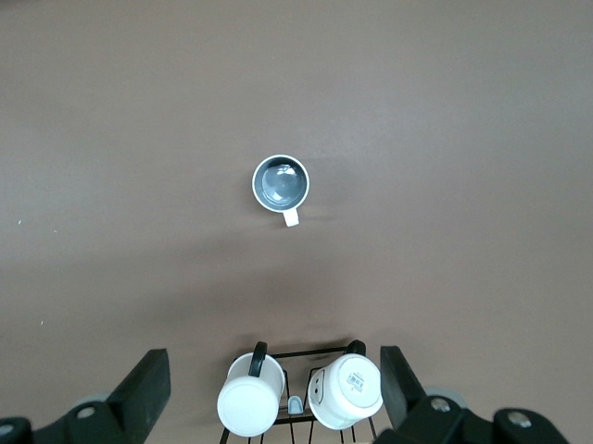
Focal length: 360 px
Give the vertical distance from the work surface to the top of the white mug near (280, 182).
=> roughly 6.8 cm
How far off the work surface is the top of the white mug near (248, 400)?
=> roughly 15.3 cm
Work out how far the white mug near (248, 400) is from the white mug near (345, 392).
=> roughly 13.5 cm
